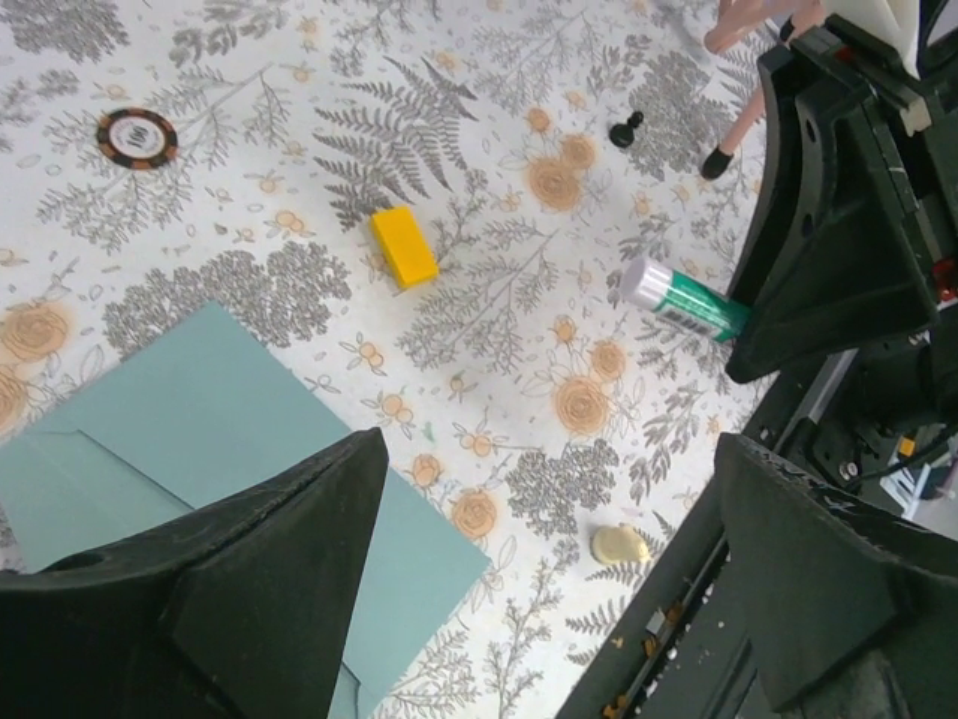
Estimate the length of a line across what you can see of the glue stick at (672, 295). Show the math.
Actual size ~ 5.3 cm
Edges: (625, 272), (741, 329)
Size in pixels = sqrt((741 - 625)**2 + (329 - 272)**2) = 129 px
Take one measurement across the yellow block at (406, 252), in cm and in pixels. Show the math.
Actual size ~ 5.1 cm
Edges: (386, 210), (421, 281)
Size in pixels = sqrt((421 - 386)**2 + (281 - 210)**2) = 79 px
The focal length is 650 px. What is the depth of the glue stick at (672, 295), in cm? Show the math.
Depth = focal length * actual size / size in pixels = 650 * 5.3 / 129 = 26.7 cm
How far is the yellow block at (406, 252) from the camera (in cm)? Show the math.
Depth = focal length * actual size / size in pixels = 650 * 5.1 / 79 = 42.0 cm
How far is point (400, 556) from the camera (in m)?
0.36
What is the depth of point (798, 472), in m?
0.12
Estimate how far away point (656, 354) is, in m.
0.48
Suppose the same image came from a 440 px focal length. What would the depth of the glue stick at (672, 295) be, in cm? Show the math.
Depth = focal length * actual size / size in pixels = 440 * 5.3 / 129 = 18.1 cm
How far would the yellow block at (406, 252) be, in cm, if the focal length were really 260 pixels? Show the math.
Depth = focal length * actual size / size in pixels = 260 * 5.1 / 79 = 16.8 cm
